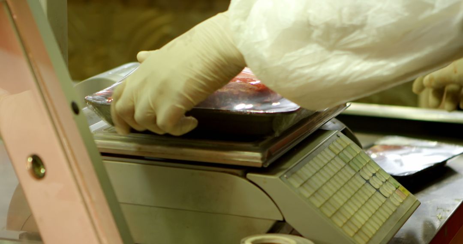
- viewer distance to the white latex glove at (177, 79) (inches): 39.3
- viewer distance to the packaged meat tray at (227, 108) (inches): 41.3
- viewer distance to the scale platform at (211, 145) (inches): 41.1
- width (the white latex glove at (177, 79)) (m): 0.102
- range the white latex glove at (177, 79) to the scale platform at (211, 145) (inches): 3.9
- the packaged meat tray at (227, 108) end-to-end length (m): 0.290
